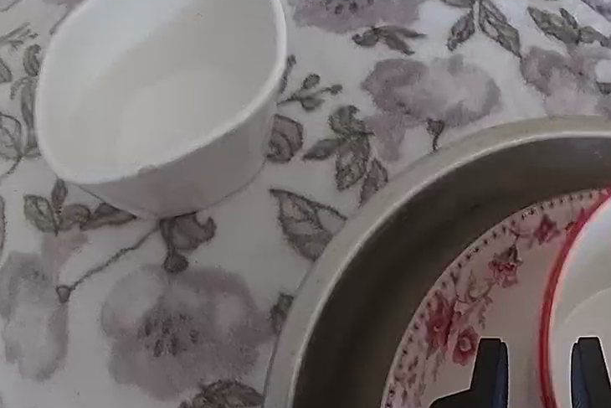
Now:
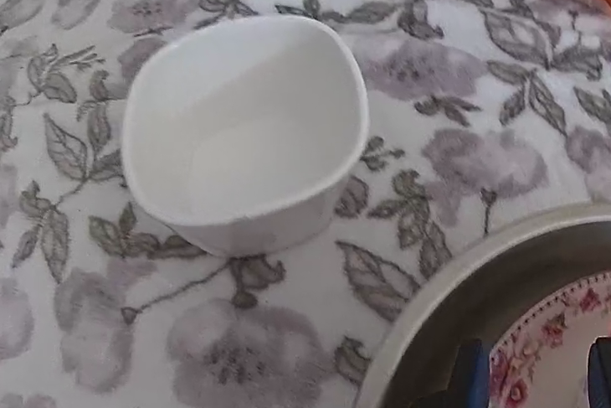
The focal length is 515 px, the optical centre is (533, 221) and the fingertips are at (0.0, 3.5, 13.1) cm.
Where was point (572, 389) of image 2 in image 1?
[529, 334]
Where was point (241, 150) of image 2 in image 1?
[162, 102]
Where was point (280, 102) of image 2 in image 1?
[202, 46]
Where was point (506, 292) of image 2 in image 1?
[450, 227]
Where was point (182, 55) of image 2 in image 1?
[99, 9]
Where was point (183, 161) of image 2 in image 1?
[104, 121]
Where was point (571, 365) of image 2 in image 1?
[527, 304]
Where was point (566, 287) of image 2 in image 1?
[515, 215]
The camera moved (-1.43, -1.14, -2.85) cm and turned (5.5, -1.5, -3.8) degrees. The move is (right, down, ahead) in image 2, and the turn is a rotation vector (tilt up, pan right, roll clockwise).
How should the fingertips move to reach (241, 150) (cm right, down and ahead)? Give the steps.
Same point in image 1: (162, 102)
Lens distortion: too large to triangulate
Depth ~ 23.9 cm
Right of the camera ~ -15.5 cm
Down from the camera ~ -3.8 cm
Offset = (right, down, depth) - fingertips = (-15.5, -3.8, 23.9) - (0.0, 3.5, 13.1) = (-15.5, -7.3, 10.8) cm
Between the fingers? no
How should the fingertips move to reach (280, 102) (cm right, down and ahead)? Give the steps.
Same point in image 1: (202, 46)
Lens distortion: too large to triangulate
Depth ~ 24.9 cm
Right of the camera ~ -13.7 cm
Down from the camera ~ -6.4 cm
Offset = (right, down, depth) - fingertips = (-13.7, -6.4, 24.9) - (0.0, 3.5, 13.1) = (-13.7, -9.9, 11.8) cm
Between the fingers? no
